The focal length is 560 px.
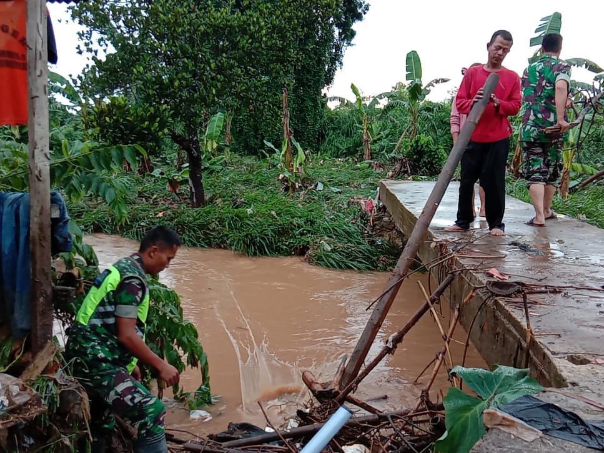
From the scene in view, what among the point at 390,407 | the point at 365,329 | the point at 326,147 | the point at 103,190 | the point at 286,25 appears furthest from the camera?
the point at 326,147

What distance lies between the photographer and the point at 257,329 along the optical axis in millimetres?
5796

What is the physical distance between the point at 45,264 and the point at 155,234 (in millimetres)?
465

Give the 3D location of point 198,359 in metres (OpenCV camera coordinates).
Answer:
(-0.61, 0.79, 3.37)

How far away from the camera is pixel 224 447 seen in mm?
2415

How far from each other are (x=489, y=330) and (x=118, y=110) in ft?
23.0

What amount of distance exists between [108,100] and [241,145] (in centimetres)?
903

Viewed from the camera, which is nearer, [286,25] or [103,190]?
[103,190]

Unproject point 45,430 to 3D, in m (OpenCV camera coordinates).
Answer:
(-0.96, 0.76, 2.17)

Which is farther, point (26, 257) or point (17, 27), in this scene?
point (17, 27)

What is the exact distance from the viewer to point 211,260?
28.1 feet

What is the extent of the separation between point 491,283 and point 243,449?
1.53 meters

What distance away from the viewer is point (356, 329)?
226 inches

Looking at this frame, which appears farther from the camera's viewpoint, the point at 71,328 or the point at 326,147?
the point at 326,147

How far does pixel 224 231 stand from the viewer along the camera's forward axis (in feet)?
30.6

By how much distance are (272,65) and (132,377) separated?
26.9 ft

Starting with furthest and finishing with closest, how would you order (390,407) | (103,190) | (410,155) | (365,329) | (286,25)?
1. (410,155)
2. (286,25)
3. (390,407)
4. (103,190)
5. (365,329)

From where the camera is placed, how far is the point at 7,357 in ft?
8.20

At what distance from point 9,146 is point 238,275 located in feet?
15.3

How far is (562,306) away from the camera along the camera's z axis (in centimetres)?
290

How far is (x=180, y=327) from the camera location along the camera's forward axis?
323cm

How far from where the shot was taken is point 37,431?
7.02 feet

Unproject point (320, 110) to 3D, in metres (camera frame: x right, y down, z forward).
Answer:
(0.63, -3.86, 18.55)
